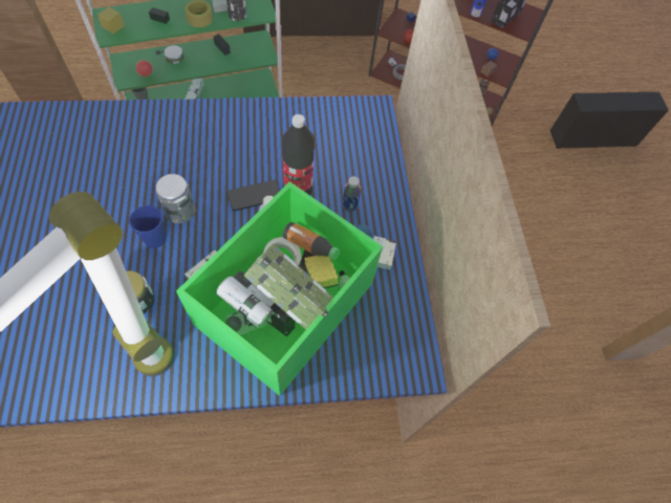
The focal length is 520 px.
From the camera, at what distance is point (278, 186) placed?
1601 mm

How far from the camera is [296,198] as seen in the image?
1370 millimetres

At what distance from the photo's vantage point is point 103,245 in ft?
2.67

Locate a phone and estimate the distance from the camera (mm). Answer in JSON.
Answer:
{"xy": [252, 194], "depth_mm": 1579}

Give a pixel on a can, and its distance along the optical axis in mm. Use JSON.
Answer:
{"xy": [244, 302], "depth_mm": 1203}

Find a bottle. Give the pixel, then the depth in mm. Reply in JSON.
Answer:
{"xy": [309, 241], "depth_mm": 1306}

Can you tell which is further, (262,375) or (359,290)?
(359,290)

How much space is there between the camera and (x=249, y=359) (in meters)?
1.22

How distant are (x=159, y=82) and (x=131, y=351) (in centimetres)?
150.4

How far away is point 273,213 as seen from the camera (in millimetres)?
1354

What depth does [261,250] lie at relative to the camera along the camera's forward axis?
4.731 feet

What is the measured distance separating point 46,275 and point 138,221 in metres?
0.67

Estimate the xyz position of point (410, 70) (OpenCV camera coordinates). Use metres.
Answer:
(0.241, -0.582, 1.671)

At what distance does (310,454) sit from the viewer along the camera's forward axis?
2.03 m

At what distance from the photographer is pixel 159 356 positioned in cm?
128.3

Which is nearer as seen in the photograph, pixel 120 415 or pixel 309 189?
pixel 120 415

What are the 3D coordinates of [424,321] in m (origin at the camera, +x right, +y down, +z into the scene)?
(0.244, 0.192, 1.428)

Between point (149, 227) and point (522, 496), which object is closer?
point (149, 227)

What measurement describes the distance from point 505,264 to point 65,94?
2.18 metres

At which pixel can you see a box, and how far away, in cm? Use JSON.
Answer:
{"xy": [289, 286], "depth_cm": 116.7}

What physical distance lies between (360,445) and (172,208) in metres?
1.21
